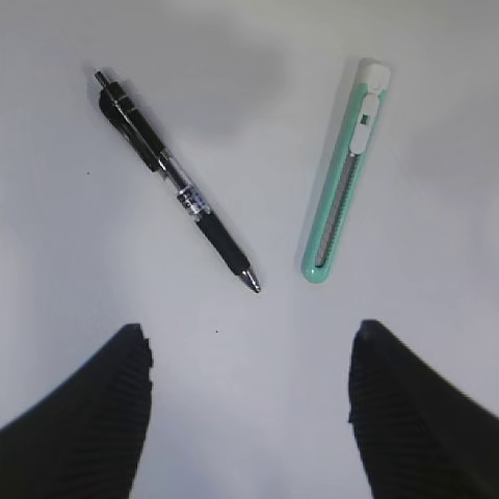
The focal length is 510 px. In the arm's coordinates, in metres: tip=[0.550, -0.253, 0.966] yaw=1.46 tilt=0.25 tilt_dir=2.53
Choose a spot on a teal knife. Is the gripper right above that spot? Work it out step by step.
Teal knife: at (344, 171)
Spot straight below the gripper: (205, 215)
Gap right in the picture ~ 0.079 m
Gap up in the picture ~ 0.023 m
Picture right, in the arm's axes = (cos(yaw), sin(yaw)) = (cos(1.46), sin(1.46)) = (0.111, 0.994)
Picture up, in the arm's axes = (-sin(yaw), cos(yaw)) = (-0.994, 0.111)
Move = gap right * picture right + gap up * picture up = 0.079 * (0.111, 0.994) + 0.023 * (-0.994, 0.111) = (-0.014, 0.081) m
Target = tip + move = (0.550, -0.253) + (-0.014, 0.081) = (0.536, -0.172) m
Distance to move = sqrt((-0.014)**2 + 0.081**2) = 0.082 m
Lined up (within 0.02 m)? 0.082 >= 0.02, so no
